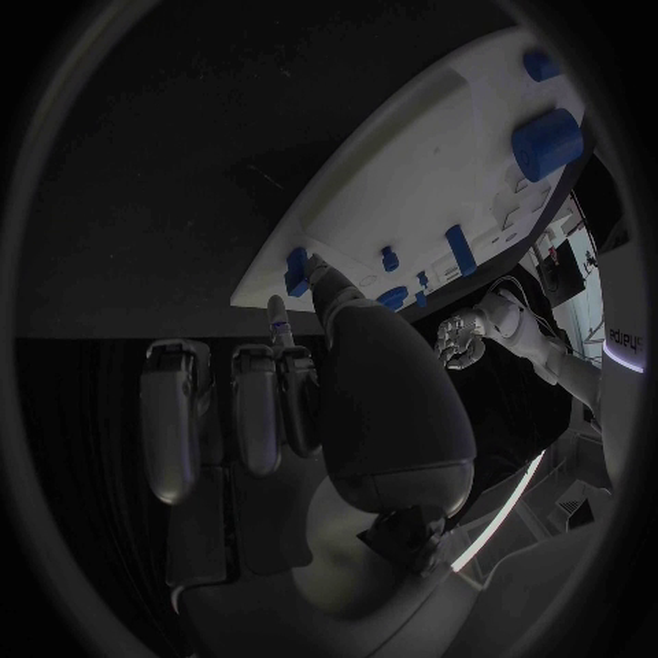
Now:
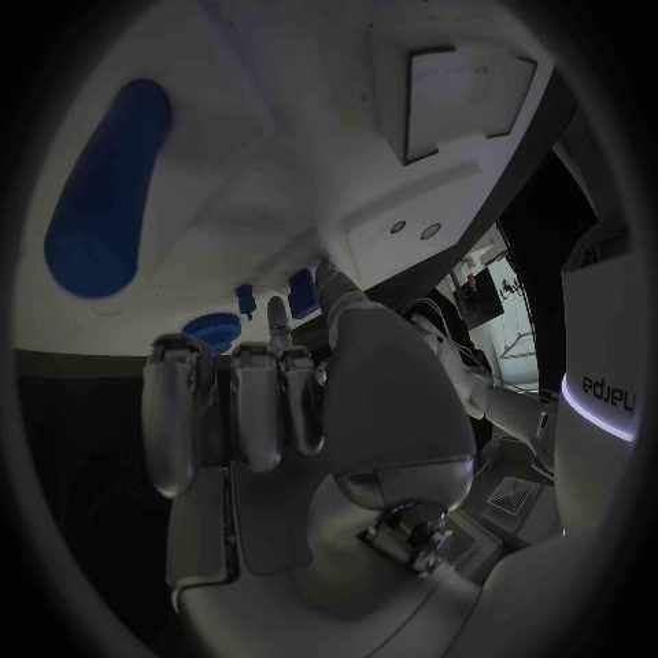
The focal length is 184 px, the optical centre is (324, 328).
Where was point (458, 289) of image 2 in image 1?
[541, 263]
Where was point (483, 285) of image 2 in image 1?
[564, 259]
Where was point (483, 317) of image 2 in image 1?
[566, 293]
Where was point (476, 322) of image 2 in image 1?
[559, 299]
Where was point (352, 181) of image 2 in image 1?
[478, 229]
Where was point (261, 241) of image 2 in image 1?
[440, 253]
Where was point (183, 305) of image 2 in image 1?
[392, 281]
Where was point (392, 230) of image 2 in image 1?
[490, 241]
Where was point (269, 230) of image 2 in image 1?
[445, 249]
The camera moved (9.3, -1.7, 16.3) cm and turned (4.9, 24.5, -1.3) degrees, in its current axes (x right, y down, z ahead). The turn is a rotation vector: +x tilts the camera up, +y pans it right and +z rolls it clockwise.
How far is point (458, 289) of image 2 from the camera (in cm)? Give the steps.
In image 1: (541, 263)
Lens distortion: too large to triangulate
Depth ≈ 122.0 cm
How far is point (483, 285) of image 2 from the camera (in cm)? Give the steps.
In image 1: (564, 259)
Lens distortion: too large to triangulate
Depth ≈ 112.4 cm
